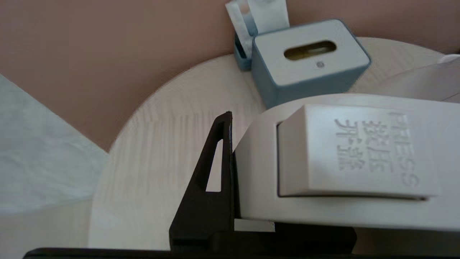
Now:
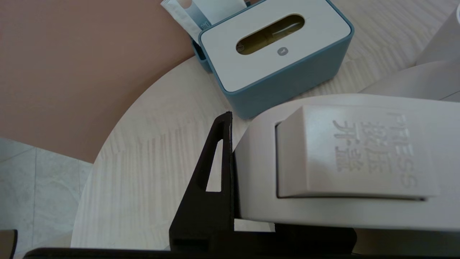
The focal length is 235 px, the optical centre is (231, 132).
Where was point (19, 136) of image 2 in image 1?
[36, 89]
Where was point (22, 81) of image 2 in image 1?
[77, 36]
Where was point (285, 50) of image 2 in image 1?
[322, 64]
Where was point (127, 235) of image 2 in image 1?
[155, 194]
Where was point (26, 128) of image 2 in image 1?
[48, 83]
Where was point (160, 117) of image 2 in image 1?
[194, 99]
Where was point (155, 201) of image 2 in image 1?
[185, 168]
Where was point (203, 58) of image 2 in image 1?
[244, 57]
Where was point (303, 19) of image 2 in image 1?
[335, 46]
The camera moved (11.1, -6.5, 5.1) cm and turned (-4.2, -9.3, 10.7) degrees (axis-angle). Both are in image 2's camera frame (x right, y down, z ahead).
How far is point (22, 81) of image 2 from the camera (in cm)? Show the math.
Match in image 1: (77, 36)
Lens distortion: small
With the camera's turn undone = (77, 36) rotated by (4.2, 9.3, -10.7) degrees = (108, 51)
Shift in x = 108 - 22 = 86 px
Pixels from centre = 108 - 231 = -123 px
Depth = (focal length · move right - pixels from centre · move ahead) / shift = (235 · 11.1 - (-123) · 5.1) / 86 = (2608.5 - (-627.3)) / 86 = 3235.8 / 86 = 37.6 cm
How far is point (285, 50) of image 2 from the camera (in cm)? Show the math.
Match in image 1: (322, 64)
Lens distortion: small
With the camera's turn undone = (322, 64) rotated by (4.2, 9.3, -10.7) degrees = (354, 17)
Shift in x = 354 - 285 = 69 px
Pixels from centre = 354 - 231 = 123 px
Depth = (focal length · move right - pixels from centre · move ahead) / shift = (235 · 11.1 - 123 · 5.1) / 69 = (2608.5 - 627.3) / 69 = 1981.2 / 69 = 28.7 cm
